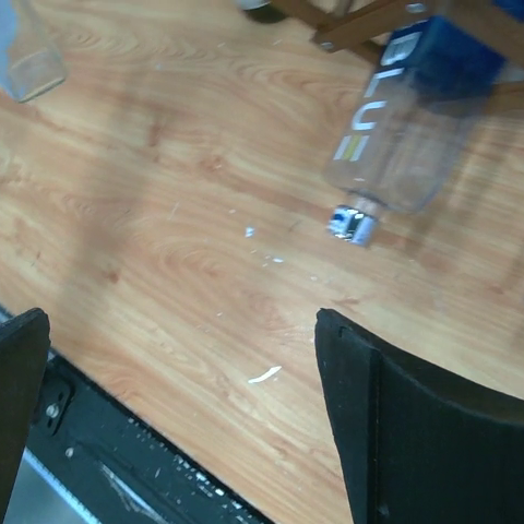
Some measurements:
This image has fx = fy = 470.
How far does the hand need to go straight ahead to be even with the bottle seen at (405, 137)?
17.4 cm
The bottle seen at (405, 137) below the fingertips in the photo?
no
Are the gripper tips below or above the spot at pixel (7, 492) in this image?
above
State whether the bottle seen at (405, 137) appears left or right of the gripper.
right
